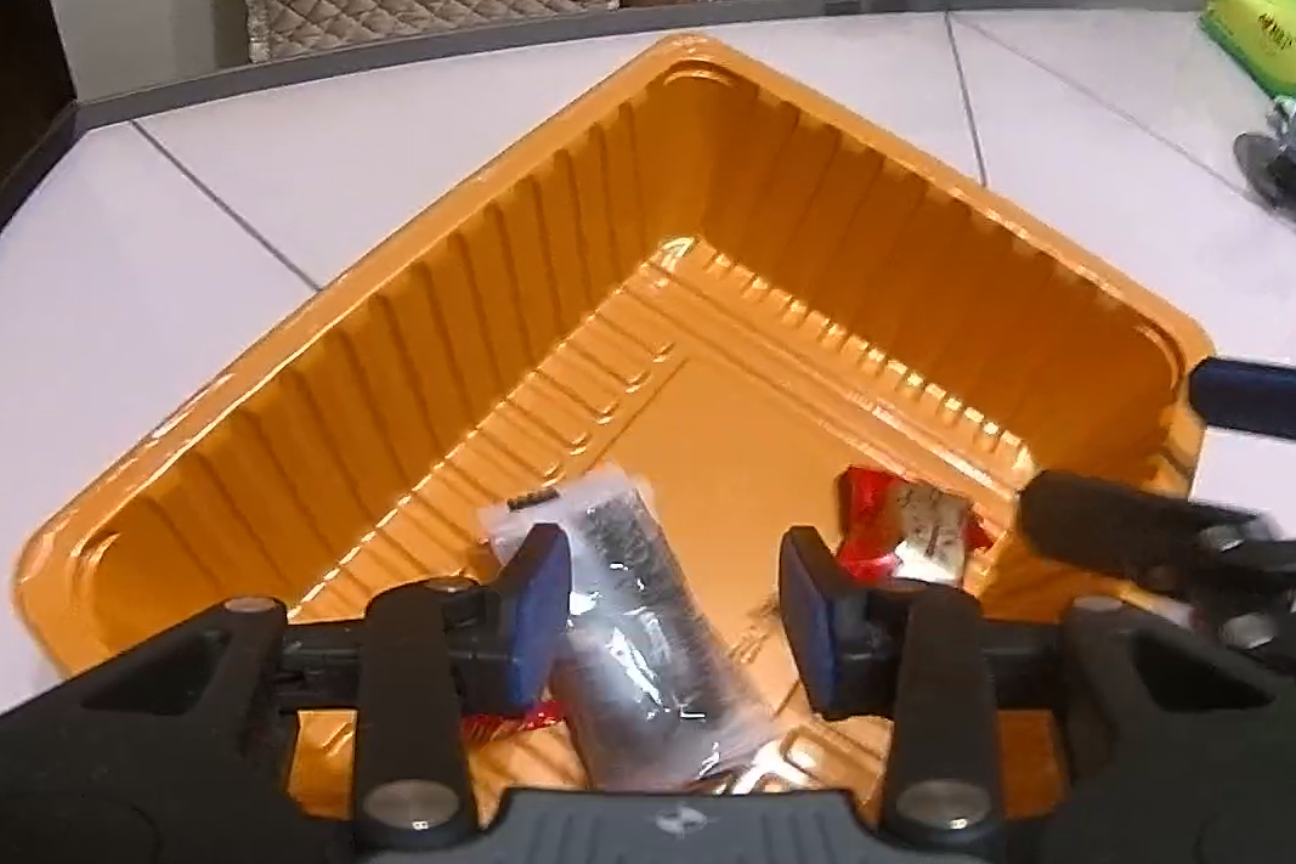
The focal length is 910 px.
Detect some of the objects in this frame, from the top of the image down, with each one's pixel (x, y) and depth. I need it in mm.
- orange plastic tray: [706, 276], 327 mm
- red candy wrapper: [894, 526], 239 mm
- clear plastic packet: [651, 699], 205 mm

